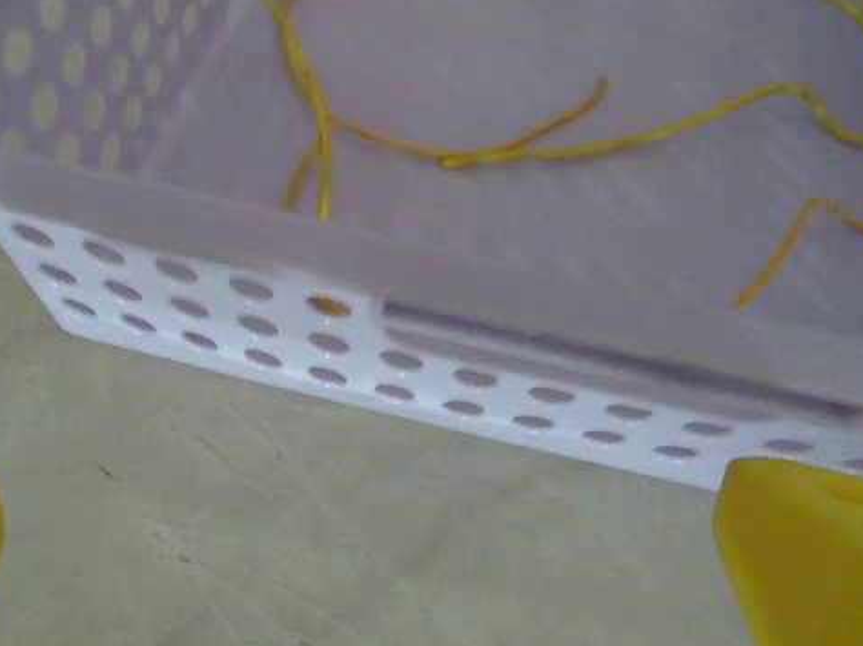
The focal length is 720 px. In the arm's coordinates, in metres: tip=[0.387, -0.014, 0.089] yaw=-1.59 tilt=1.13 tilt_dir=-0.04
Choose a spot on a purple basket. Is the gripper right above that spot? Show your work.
Purple basket: at (324, 266)
Going straight down, the gripper lands at: (336, 612)
Error right in the picture ≈ -0.006 m
Error up in the picture ≈ 0.029 m
Picture right, in the arm's axes = (cos(yaw), sin(yaw)) = (cos(-1.59), sin(-1.59)) = (-0.019, -1.000)
Picture up, in the arm's axes = (-sin(yaw), cos(yaw)) = (1.000, -0.019)
Move = error right × picture right + error up × picture up = -0.006 × (-0.019, -1.000) + 0.029 × (1.000, -0.019) = (0.029, 0.005) m
Target = tip + move = (0.387, -0.014) + (0.029, 0.005) = (0.416, -0.009) m
Length of the move = √(0.029² + 0.005²) = 0.029 m
Lined up (within 0.02 m)? 0.029 ≥ 0.02, so no
